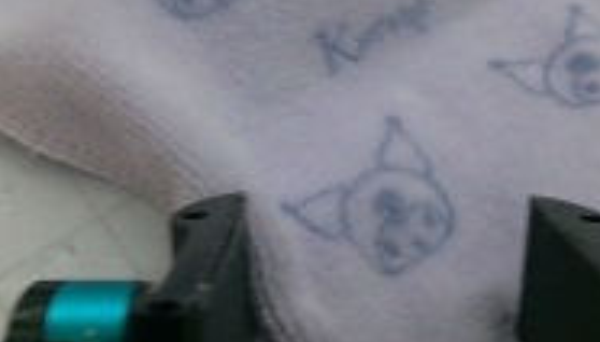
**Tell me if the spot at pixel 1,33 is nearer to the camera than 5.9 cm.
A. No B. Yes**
A.

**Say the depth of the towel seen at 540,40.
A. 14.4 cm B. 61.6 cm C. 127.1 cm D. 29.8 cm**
A.

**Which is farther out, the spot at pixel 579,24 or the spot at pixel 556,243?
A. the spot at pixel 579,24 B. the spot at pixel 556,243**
A.

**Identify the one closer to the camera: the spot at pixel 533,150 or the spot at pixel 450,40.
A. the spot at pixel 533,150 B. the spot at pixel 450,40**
A.

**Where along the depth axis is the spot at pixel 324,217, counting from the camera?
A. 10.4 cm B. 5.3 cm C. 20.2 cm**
A.

